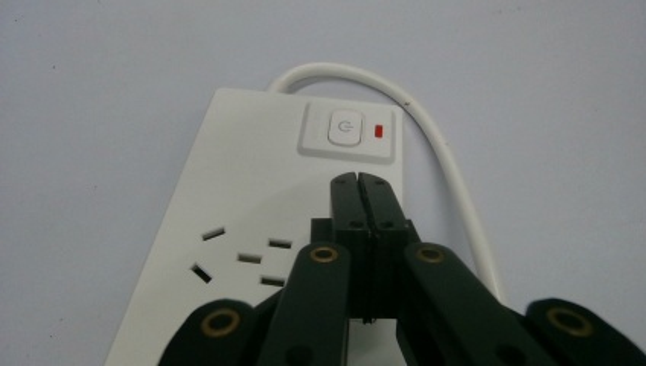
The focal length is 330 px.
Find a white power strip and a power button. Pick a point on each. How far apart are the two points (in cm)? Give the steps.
White power strip: at (279, 141), depth ~ 13.5 cm
Power button: at (346, 119), depth ~ 13.8 cm
Difference in the image plane ~ 2.9 cm
Depth difference = 13.8 - 13.5 = 0.3 cm
Straight-line distance = sqrt(difference in the image plane**2 + depth difference**2) = sqrt(2.9**2 + 0.3**2) = 2.9 cm
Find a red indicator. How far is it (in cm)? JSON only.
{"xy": [378, 125], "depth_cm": 13.8}
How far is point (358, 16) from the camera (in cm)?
21.9
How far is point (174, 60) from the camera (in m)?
0.195
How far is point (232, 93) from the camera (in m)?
0.148
